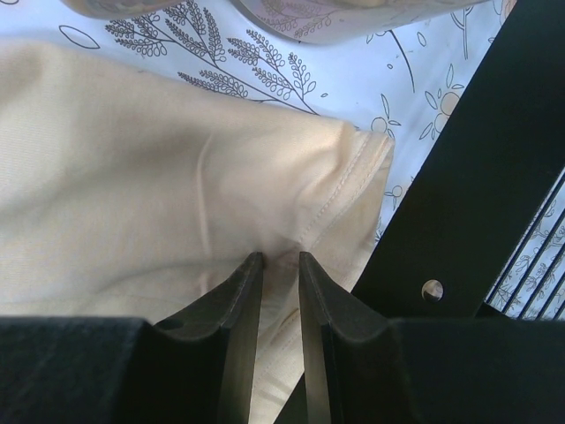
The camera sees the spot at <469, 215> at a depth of 117 mm.
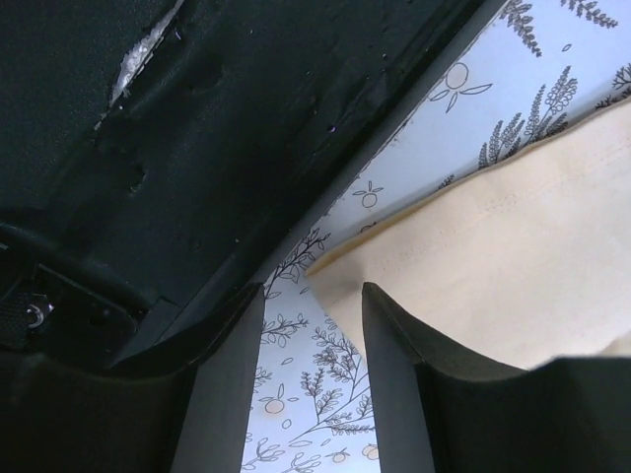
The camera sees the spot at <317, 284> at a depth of 157 mm.
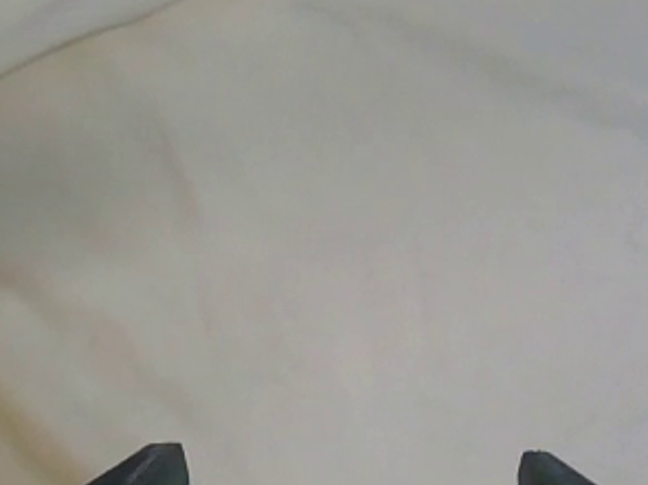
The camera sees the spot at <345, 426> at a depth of 304 mm.
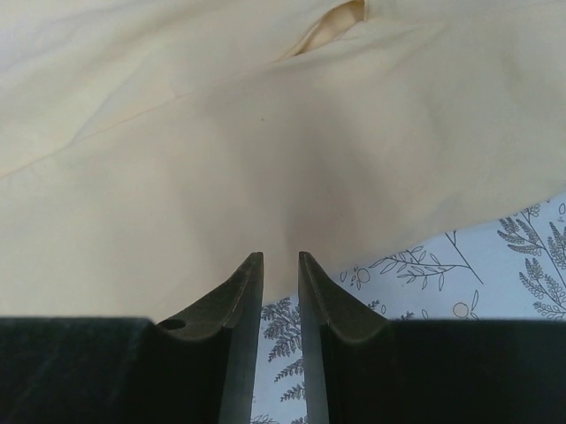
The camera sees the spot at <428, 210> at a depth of 180 mm.
